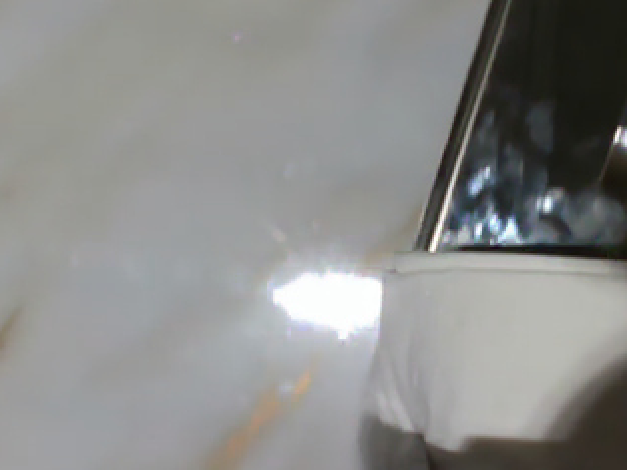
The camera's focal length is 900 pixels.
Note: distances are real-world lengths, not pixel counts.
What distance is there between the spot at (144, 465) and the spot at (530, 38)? 0.200 m
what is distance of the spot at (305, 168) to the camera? 0.318 m
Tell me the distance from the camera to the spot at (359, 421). 0.312 m
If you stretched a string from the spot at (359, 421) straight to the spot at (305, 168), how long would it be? 0.090 m
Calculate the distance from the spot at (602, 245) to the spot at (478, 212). 0.043 m
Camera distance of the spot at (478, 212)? 0.304 m
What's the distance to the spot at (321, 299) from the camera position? 0.316 m
